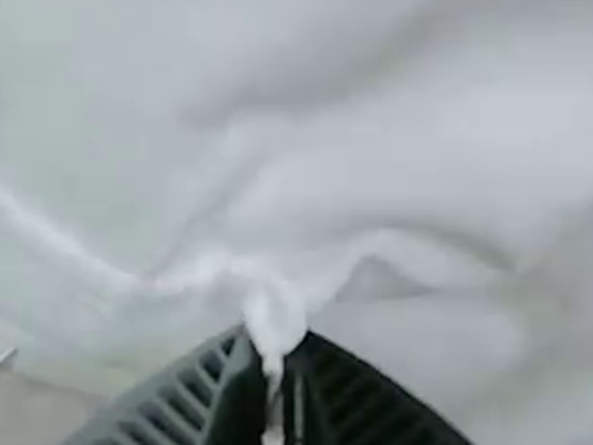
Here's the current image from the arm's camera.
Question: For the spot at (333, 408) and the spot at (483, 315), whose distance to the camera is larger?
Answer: Of the spot at (333, 408) and the spot at (483, 315), the camera is farther from the spot at (483, 315).

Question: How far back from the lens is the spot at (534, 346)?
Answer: The distance from the camera to the spot at (534, 346) is 17.4 centimetres.

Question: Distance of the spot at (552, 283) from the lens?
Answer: The depth of the spot at (552, 283) is 17.0 centimetres.

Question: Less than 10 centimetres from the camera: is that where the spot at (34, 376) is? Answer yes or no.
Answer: No.

